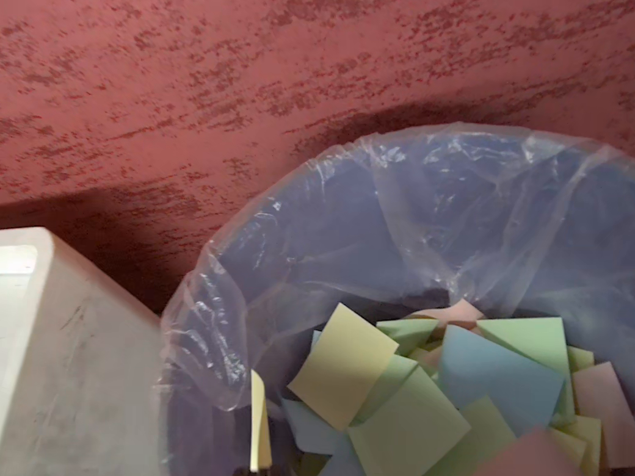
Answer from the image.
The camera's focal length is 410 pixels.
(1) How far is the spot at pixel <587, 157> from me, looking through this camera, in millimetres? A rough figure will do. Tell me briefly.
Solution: Maybe 208 mm.
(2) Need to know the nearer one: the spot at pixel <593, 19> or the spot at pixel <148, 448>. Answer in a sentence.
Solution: The spot at pixel <593, 19> is nearer the lens.
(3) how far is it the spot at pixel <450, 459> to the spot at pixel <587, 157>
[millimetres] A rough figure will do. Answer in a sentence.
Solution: I get 172 mm.
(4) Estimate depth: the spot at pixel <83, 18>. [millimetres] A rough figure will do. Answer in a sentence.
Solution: The camera is 250 mm from the spot at pixel <83, 18>.
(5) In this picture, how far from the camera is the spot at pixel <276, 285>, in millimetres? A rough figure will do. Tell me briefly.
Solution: 272 mm, roughly.
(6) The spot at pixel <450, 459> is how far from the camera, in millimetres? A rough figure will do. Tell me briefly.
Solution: Somewhere near 259 mm.
